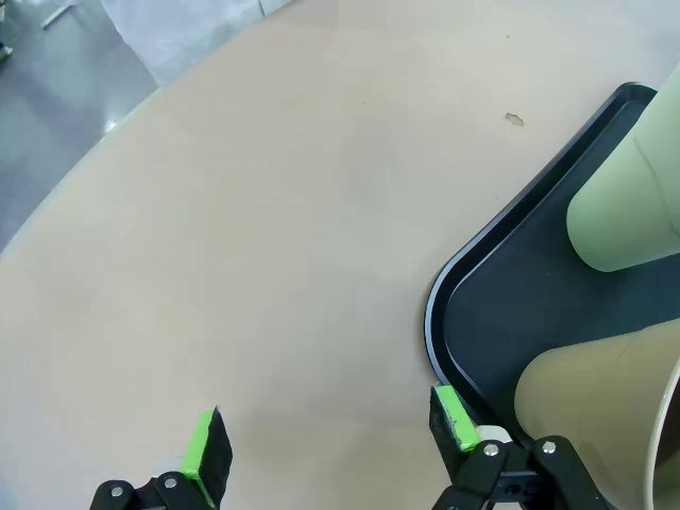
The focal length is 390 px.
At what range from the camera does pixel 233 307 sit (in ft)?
0.832

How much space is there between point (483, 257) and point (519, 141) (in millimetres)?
96

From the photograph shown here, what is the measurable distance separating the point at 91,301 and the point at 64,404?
98 millimetres

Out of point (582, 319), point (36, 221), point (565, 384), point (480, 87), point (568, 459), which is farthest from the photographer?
point (36, 221)

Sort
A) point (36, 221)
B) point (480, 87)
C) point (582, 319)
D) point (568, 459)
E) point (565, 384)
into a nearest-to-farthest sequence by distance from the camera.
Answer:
point (568, 459) → point (565, 384) → point (582, 319) → point (480, 87) → point (36, 221)

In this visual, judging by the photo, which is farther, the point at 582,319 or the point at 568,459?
the point at 582,319

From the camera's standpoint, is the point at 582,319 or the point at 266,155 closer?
the point at 582,319

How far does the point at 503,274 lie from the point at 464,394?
0.081m

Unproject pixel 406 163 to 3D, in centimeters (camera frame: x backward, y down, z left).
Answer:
(-26.0, -6.7, -4.8)

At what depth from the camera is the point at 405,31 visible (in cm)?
28.3

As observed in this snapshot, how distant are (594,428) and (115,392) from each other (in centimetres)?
30.6

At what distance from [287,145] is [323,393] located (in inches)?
6.91

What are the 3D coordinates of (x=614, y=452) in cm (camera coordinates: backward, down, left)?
(-9.5, 6.7, -9.5)

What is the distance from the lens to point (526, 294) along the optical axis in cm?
23.2

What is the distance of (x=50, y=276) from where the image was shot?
27.6 cm

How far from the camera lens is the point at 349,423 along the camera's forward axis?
0.762 feet

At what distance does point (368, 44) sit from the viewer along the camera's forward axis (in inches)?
11.17

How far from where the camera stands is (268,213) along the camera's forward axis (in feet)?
0.865

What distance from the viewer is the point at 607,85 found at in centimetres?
25.7

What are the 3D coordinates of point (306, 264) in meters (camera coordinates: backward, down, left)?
(-0.254, 0.004, 0.021)

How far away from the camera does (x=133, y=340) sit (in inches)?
10.10

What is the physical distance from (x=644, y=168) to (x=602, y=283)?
10.9 centimetres

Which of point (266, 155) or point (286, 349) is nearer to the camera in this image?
point (286, 349)
